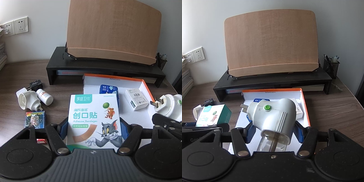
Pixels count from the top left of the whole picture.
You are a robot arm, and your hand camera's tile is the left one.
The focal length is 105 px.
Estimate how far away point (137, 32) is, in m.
0.335
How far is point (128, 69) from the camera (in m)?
0.359
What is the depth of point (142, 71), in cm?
36.8
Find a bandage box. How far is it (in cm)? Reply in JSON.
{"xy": [94, 120], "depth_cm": 12.7}
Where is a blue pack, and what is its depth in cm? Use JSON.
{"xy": [109, 89], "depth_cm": 32.7}
